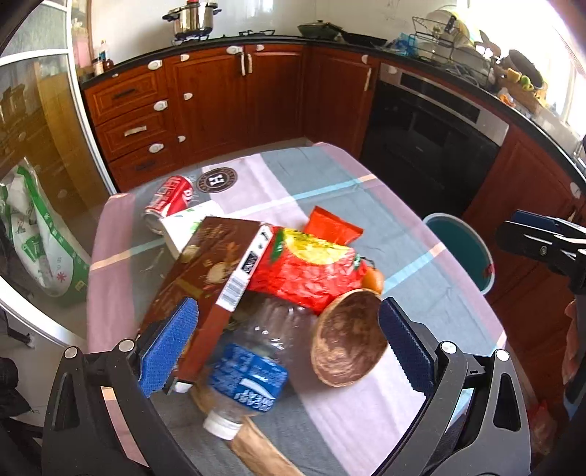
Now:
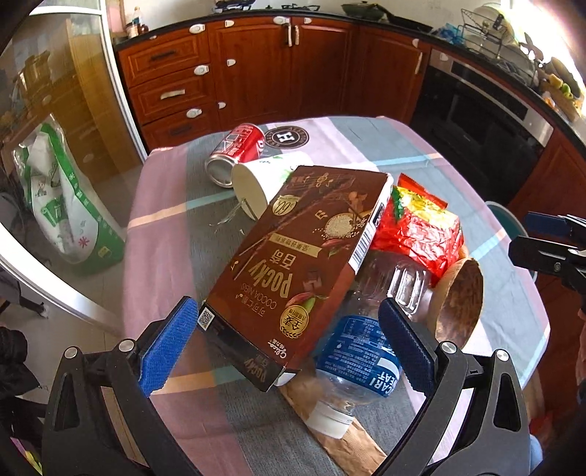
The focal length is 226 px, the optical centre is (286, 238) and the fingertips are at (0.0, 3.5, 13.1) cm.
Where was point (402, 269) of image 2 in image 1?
[273, 307]
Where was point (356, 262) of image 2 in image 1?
[228, 302]
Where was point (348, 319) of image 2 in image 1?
[227, 346]
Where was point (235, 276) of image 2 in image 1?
[155, 311]
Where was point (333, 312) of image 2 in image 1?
[211, 340]
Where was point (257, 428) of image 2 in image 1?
[180, 428]
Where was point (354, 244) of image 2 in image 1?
[221, 289]
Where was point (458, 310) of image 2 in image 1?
[365, 336]
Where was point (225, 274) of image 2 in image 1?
[149, 309]
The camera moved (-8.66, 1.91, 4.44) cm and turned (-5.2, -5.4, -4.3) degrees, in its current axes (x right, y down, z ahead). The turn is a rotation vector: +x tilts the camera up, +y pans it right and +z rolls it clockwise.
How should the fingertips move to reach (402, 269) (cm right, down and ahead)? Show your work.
Match in image 1: (273, 307)
Lens distortion: too large to triangulate
Depth ≈ 15.6 cm
Right of the camera ≈ 8.9 cm
Down from the camera ≈ 2.4 cm
Offset = (right, down, depth) - fingertips = (8.9, 2.4, 15.6) - (0.0, 3.5, 13.1) = (8.9, -1.1, 2.5) cm
Would closing now pinch that exact spot? no
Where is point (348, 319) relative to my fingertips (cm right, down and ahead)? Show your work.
Match in image 1: (227, 346)
Lens distortion: too large to triangulate
Depth ≈ 15.0 cm
Right of the camera ≈ 4.4 cm
Down from the camera ≈ 5.8 cm
Offset = (right, down, depth) - fingertips = (4.4, 5.8, 15.0) - (0.0, 3.5, 13.1) = (4.4, 2.3, 1.9) cm
Would closing now pinch that exact spot? no
